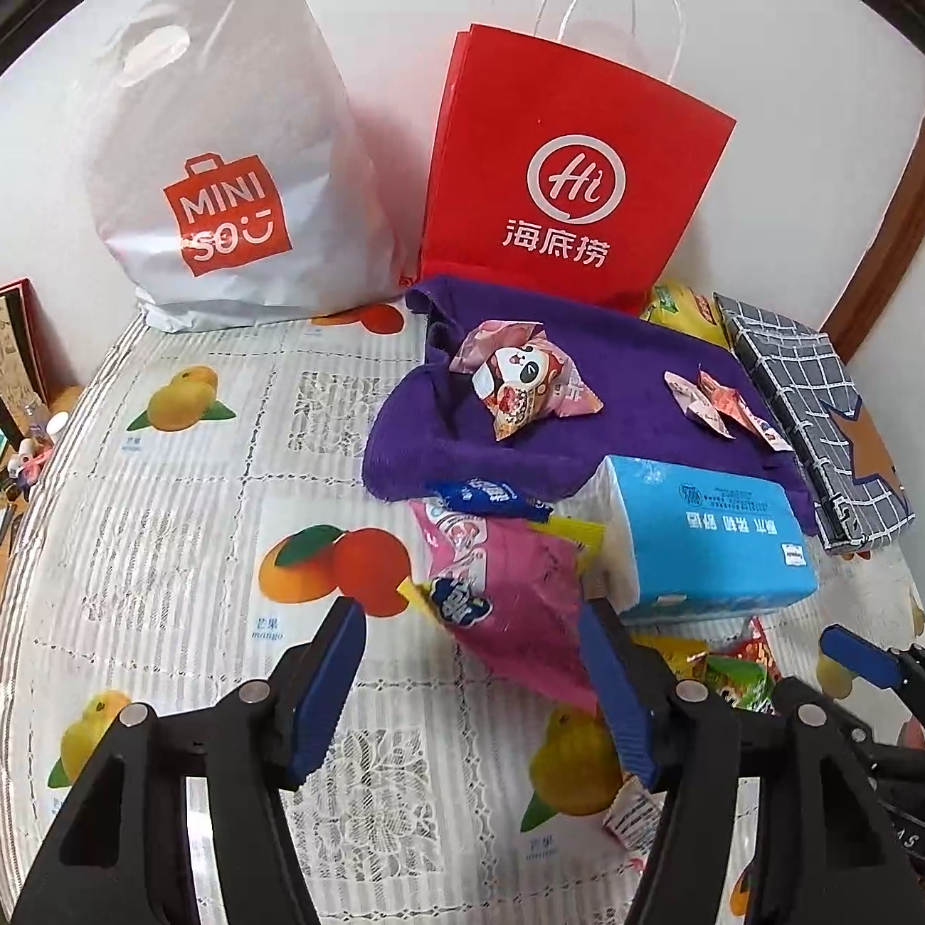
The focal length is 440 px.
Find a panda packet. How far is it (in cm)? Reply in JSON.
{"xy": [524, 380], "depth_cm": 26.8}
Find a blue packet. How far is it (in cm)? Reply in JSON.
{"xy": [477, 496], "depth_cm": 20.8}
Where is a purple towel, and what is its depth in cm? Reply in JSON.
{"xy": [434, 428], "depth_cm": 24.6}
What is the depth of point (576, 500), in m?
0.272
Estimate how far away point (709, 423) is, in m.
0.348
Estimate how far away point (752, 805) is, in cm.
17.4
